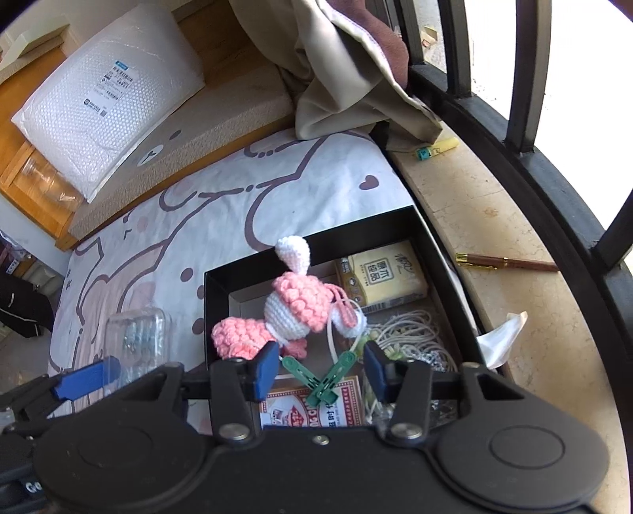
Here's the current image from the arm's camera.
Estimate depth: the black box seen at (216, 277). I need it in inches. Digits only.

10.4

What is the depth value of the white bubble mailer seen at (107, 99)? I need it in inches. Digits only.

16.5

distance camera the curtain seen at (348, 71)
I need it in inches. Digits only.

12.3

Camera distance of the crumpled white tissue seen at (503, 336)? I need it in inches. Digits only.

8.9

